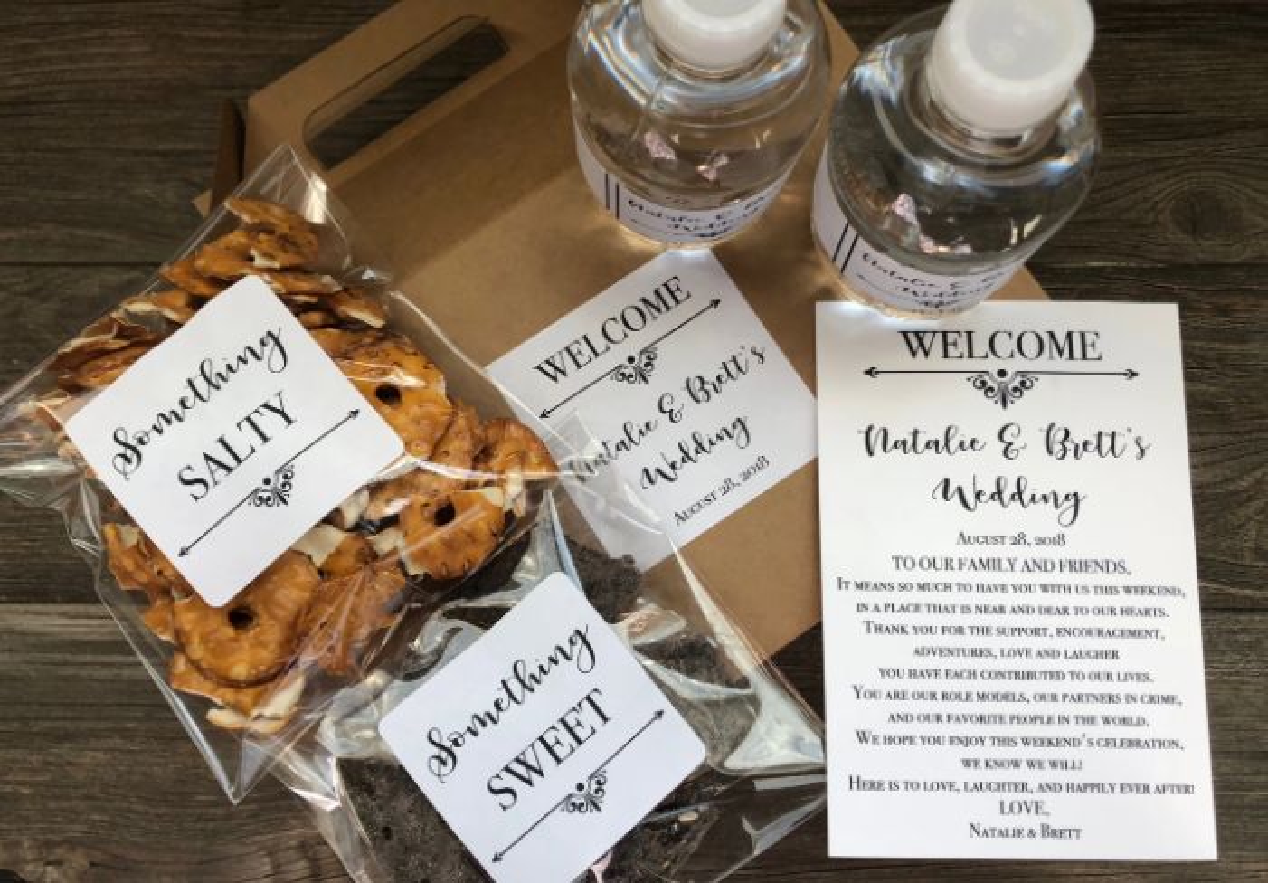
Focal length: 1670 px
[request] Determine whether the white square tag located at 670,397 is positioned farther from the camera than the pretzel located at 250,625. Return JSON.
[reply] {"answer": true}
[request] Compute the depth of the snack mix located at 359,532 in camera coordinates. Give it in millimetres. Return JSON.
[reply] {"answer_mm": 418}
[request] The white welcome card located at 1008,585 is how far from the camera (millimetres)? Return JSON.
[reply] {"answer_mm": 469}
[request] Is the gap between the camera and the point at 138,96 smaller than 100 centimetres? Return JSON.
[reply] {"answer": true}
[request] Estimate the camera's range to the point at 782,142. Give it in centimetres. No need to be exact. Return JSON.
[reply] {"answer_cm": 44}
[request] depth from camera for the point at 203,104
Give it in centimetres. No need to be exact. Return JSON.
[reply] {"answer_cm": 50}
